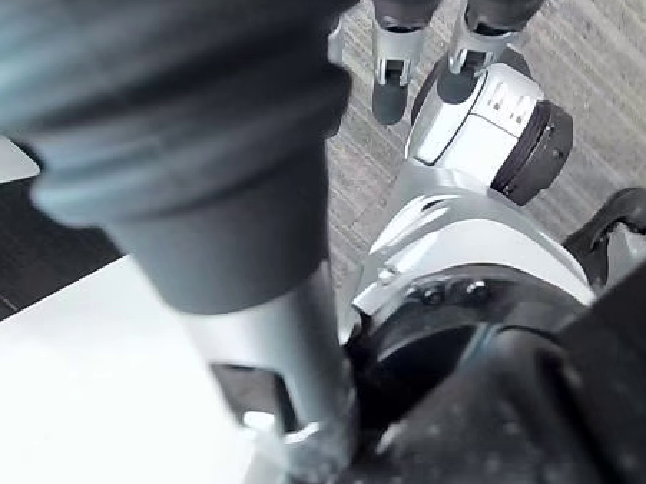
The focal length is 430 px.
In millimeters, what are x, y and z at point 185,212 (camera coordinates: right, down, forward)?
(-17, -4, 55)

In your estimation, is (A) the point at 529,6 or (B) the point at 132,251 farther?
(A) the point at 529,6

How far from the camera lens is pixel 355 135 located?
691 millimetres

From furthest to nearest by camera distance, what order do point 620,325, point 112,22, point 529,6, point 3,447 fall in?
point 3,447
point 529,6
point 620,325
point 112,22

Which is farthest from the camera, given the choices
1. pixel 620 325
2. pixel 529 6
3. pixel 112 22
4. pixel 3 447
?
pixel 3 447

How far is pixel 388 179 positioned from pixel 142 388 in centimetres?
45.8

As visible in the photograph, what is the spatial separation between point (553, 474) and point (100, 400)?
0.466 metres

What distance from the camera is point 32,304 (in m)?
0.458

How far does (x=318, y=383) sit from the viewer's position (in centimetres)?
7.5

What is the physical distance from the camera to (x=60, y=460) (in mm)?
376

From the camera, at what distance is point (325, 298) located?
0.071 metres

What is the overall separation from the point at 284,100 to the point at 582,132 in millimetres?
702

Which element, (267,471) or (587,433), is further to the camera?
(267,471)

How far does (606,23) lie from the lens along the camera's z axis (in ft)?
1.862

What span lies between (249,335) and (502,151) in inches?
11.75

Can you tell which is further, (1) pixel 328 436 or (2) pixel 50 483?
(2) pixel 50 483

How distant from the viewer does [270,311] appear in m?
0.065

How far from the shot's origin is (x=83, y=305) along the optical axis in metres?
0.496

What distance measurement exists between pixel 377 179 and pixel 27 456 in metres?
0.555

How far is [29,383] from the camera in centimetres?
40.3

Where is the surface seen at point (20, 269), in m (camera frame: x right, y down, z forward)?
(-0.325, 0.030, 0.474)

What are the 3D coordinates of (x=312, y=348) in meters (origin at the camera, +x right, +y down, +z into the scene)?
(-0.002, 0.017, 0.071)

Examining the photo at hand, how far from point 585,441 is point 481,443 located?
0.62 inches
